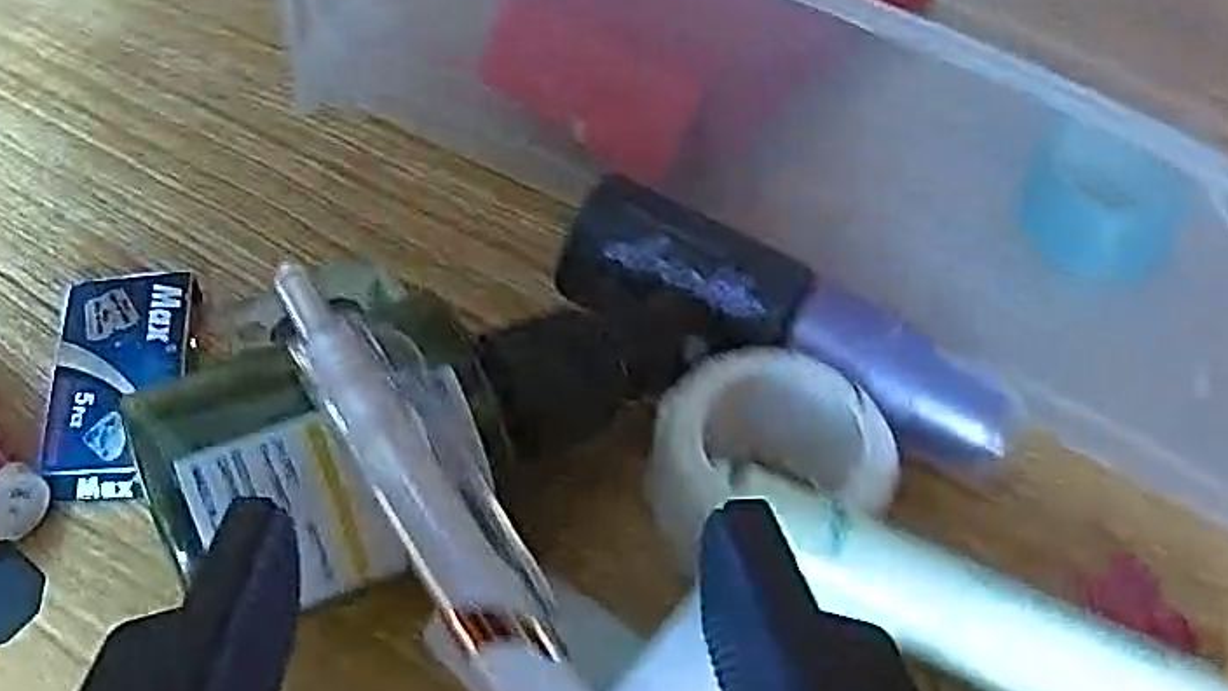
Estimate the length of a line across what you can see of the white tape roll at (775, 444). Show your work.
True span ≈ 4.0 cm
Edge pixels: (645, 477), (881, 413)
Span in pixels = √((881 − 645)² + (477 − 413)²) = 245 px
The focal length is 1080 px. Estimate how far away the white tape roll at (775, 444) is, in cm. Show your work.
Depth = focal length × true span / span in pixels = 1080 × 4.0 / 245 = 17.6 cm
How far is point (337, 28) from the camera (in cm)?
23.7
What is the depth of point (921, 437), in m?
0.178
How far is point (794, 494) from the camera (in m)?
0.142
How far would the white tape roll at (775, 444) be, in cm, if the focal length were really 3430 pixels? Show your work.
Depth = focal length × true span / span in pixels = 3430 × 4.0 / 245 = 56.0 cm
